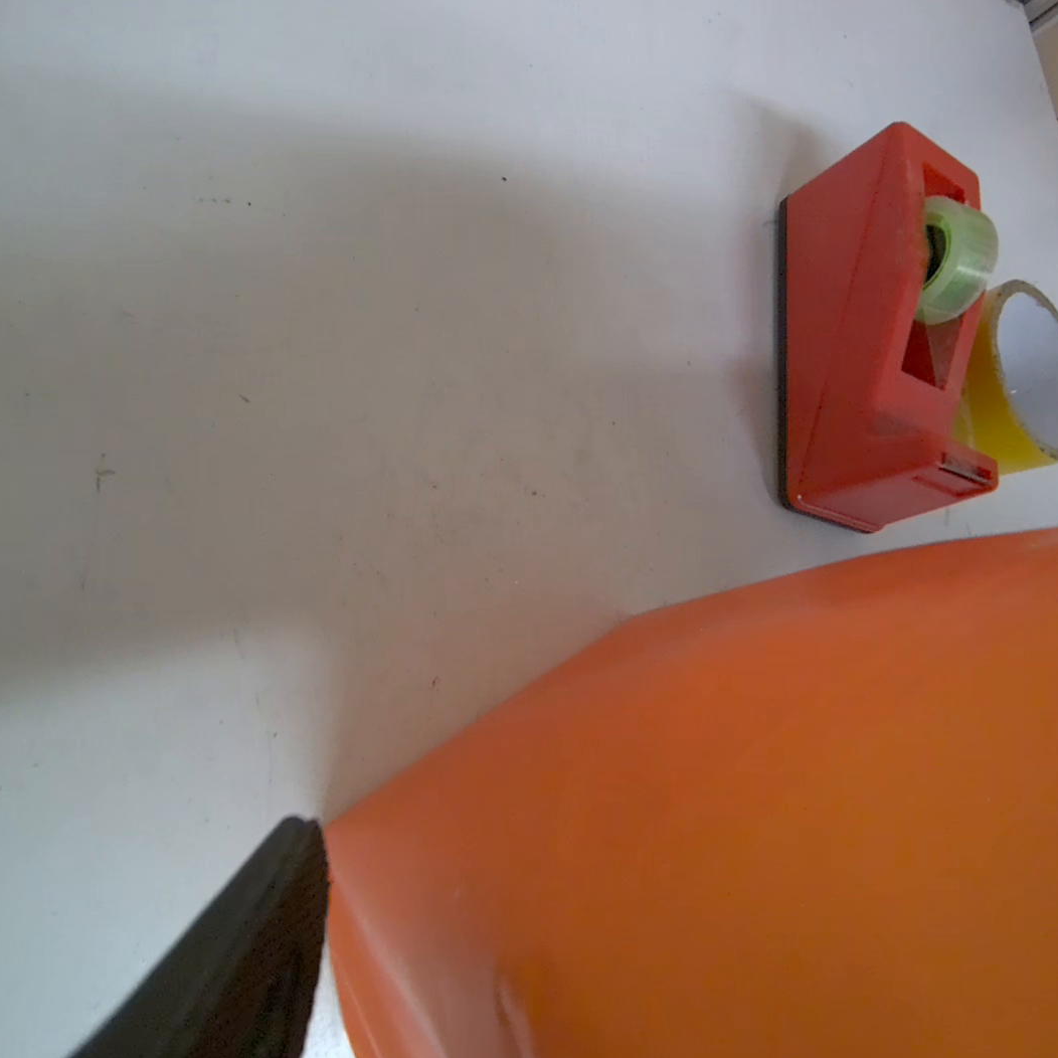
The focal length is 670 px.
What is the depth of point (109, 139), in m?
0.197
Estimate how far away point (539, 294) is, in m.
0.260
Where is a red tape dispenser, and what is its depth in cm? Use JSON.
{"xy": [886, 236], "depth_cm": 28.0}
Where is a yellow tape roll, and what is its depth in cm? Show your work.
Position in the image: (1027, 391)
Endpoints: (1012, 473), (1049, 301)
Span in the image = √((1049 − 1012)² + (473 − 301)²) = 176 px
Real span ≈ 9.5 cm
Distance = focal length × real span / span in the image = 670 × 9.5 / 176 = 36.2 cm
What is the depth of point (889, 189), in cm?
28.3
